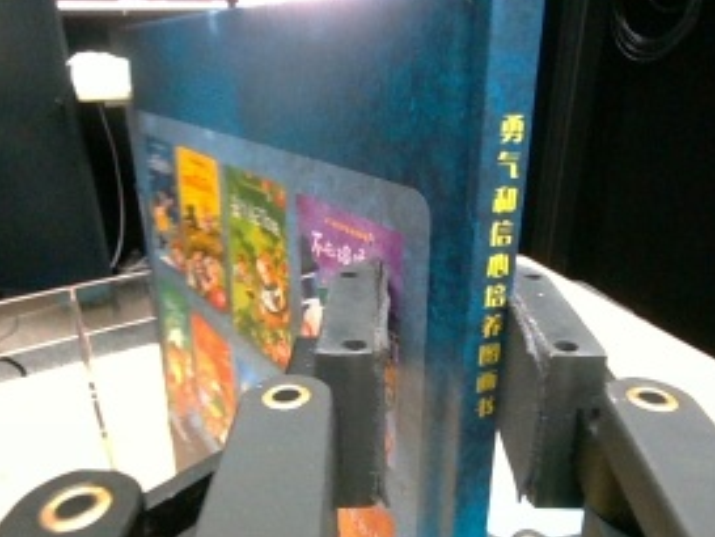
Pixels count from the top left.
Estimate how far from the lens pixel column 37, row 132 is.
roughly 1.52 meters

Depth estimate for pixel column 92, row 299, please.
roughly 0.42 meters

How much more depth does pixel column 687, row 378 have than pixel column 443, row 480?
roughly 0.40 meters

